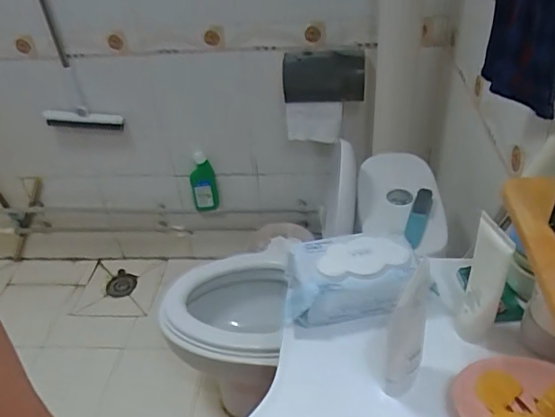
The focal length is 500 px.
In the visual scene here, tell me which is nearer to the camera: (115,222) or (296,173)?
(296,173)

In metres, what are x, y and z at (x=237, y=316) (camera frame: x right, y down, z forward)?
(-0.117, 0.317, 1.471)

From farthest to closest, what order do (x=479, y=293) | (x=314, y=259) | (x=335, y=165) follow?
(x=335, y=165) → (x=314, y=259) → (x=479, y=293)

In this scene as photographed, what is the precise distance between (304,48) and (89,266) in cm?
133.2

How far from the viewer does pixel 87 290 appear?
210.7cm

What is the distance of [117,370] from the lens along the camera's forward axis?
180.2 centimetres

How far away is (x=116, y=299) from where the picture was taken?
2032mm

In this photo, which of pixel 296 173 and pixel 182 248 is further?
pixel 182 248

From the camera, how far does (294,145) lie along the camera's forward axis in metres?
1.665

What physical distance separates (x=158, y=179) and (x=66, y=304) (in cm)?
65.1

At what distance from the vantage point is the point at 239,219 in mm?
1948

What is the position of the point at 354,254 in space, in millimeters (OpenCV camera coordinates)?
(104, 63, 681)

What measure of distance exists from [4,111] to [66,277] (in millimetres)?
742

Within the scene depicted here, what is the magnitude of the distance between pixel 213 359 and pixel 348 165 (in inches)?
23.30

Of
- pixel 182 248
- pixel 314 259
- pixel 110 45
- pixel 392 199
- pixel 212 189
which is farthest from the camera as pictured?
pixel 182 248

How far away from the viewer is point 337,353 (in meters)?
0.646

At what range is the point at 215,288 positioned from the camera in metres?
1.460

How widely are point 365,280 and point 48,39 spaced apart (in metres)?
1.411

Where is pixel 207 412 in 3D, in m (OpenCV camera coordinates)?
(-0.228, 0.660, 1.622)

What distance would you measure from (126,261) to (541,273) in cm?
195.3

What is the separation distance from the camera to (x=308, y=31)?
1.429m

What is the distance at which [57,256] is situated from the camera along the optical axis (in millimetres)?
2155

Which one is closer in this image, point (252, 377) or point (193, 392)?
point (252, 377)
